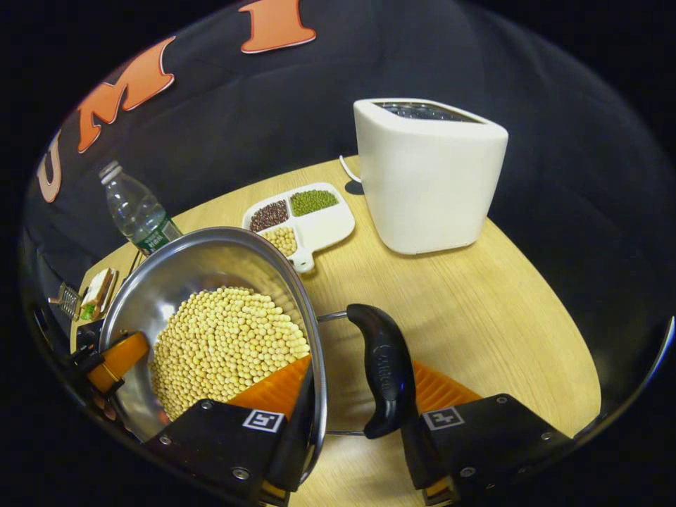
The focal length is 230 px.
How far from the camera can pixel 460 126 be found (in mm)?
125

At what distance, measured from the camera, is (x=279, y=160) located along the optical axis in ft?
1.562

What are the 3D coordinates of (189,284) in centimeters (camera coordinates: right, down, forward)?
(-16.7, 3.7, 21.2)

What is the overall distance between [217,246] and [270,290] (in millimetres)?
69

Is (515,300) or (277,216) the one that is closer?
(515,300)

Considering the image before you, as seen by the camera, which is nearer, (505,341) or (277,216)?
(505,341)

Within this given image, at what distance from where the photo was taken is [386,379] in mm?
86

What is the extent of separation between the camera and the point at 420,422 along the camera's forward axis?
0.057m

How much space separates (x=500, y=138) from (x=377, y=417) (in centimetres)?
22.2

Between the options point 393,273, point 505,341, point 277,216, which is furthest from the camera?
point 277,216

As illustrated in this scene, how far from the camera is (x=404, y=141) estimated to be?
0.136 meters

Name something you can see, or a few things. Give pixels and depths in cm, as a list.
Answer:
- white toaster (429, 176): 15.4 cm
- pot (193, 267): 20.6 cm

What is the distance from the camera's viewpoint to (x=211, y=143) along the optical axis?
401 millimetres

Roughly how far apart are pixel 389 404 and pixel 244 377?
0.130 metres

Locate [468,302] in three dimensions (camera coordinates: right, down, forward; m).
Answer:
(0.123, 0.052, 0.182)

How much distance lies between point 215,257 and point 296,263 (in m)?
0.087

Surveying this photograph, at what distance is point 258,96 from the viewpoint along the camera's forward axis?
0.347 m

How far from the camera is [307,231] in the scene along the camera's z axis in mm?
276
